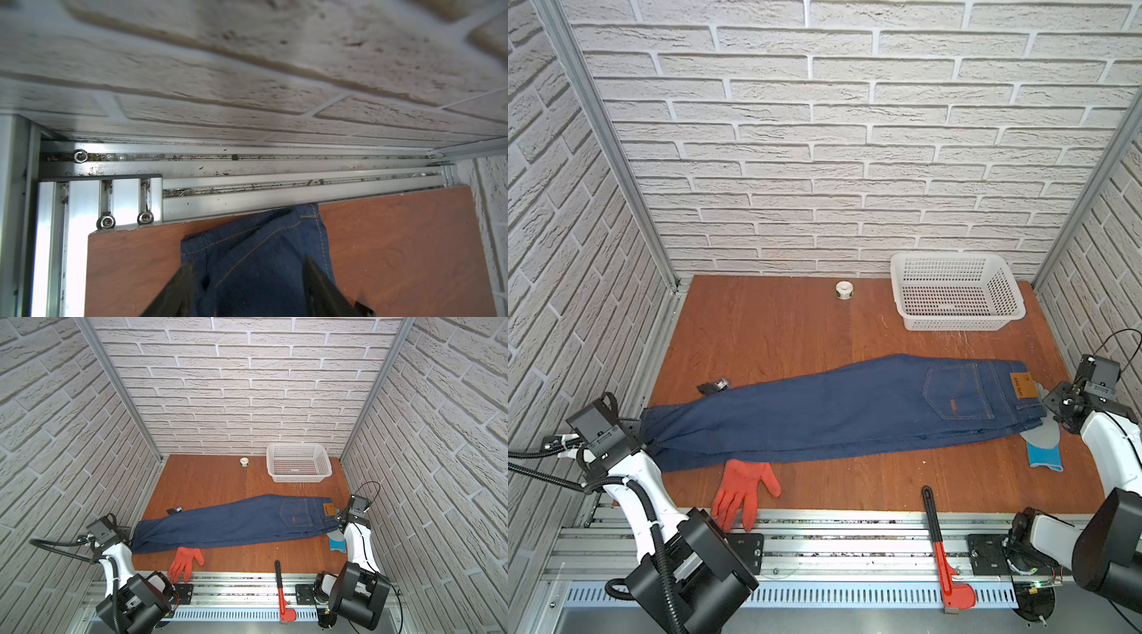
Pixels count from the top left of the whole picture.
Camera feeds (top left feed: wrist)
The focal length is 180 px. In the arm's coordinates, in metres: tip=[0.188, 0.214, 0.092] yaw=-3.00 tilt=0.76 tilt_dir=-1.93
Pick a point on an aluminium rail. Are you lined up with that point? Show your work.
Aluminium rail: pixel (82, 209)
Going straight down, the gripper lands at: (216, 242)
Offset right in the image ≈ -0.106 m
Offset up in the image ≈ 0.026 m
Image right, in the arm's axes = (cos(yaw), sin(yaw)) = (cos(-3.00), sin(-3.00)) = (-0.990, -0.141)
Image up, in the arm's axes = (-sin(yaw), cos(yaw)) = (0.141, -0.990)
Move = offset right × image right + offset up × image up = -0.106 × (-0.990, -0.141) + 0.026 × (0.141, -0.990) = (0.109, -0.011) m
New position = tip + move = (0.188, 0.214) + (0.109, -0.011) = (0.297, 0.203) m
Distance to move = √(0.109² + (-0.011)²) = 0.110 m
Lined up (within 0.02 m)? 0.110 ≥ 0.02, so no
